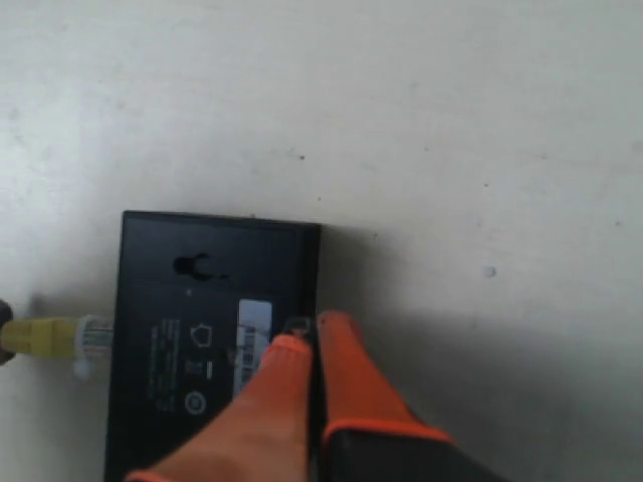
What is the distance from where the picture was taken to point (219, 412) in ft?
0.412

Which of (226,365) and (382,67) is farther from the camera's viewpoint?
(382,67)

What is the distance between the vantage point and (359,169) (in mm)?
148

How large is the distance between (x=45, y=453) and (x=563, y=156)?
194mm

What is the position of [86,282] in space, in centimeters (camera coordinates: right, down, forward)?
(-8.0, 2.1, 17.1)

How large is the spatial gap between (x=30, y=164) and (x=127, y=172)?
1.53 inches

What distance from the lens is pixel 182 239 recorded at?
12.9cm

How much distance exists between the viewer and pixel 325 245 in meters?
0.150

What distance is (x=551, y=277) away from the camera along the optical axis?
0.443ft

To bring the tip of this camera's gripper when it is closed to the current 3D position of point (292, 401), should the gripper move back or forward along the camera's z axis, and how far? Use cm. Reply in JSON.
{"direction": "back", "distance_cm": 4.1}

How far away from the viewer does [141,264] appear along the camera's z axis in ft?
0.434

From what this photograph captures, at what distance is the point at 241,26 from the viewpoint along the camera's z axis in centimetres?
15.7

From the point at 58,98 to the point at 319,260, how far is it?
109 millimetres

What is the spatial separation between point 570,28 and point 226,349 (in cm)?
12.4

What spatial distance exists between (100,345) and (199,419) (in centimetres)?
5.0

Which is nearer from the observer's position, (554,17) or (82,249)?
(554,17)

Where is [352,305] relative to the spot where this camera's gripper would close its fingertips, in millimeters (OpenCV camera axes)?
(10, -6, 28)

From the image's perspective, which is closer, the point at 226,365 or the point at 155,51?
the point at 226,365

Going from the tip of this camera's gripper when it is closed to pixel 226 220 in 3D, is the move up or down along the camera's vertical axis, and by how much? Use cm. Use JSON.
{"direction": "up", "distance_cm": 3.2}

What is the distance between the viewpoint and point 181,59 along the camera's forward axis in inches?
6.39

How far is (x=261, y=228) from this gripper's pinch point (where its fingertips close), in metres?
0.033

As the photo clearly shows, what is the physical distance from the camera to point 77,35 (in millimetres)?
172

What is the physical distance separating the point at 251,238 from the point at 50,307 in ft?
0.313

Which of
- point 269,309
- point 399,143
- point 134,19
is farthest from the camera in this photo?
point 134,19

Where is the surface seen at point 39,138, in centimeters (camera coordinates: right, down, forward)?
(-9.8, -2.9, 17.6)

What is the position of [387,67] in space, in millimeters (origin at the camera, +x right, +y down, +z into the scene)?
(20, -45, 146)

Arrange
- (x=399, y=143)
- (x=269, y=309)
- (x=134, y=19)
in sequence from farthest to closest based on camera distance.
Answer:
1. (x=134, y=19)
2. (x=399, y=143)
3. (x=269, y=309)
